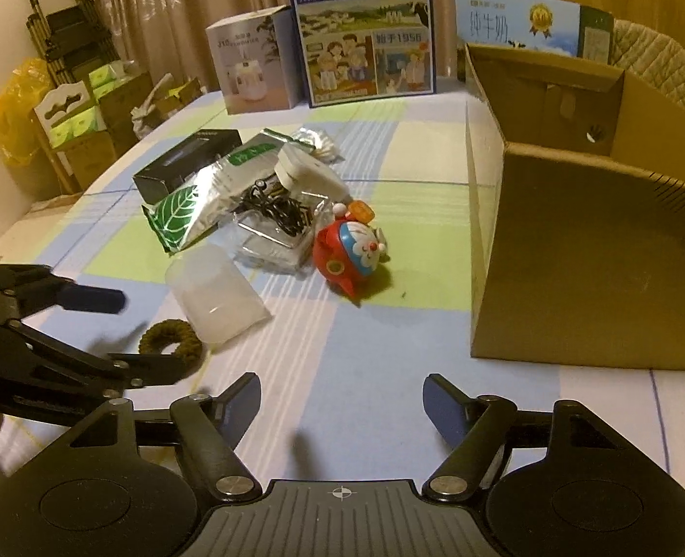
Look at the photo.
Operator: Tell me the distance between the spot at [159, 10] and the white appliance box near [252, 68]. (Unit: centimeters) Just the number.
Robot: 144.4
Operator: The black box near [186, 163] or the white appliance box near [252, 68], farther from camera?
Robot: white appliance box
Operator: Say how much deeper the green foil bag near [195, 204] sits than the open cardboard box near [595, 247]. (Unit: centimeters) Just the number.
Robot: 20.3
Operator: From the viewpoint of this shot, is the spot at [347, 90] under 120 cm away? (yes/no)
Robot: yes
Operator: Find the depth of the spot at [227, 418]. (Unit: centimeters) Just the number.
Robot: 9.3
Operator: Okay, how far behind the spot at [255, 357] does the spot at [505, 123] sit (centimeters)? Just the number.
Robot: 17.0
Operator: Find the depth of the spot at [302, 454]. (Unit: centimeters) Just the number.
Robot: 17.6
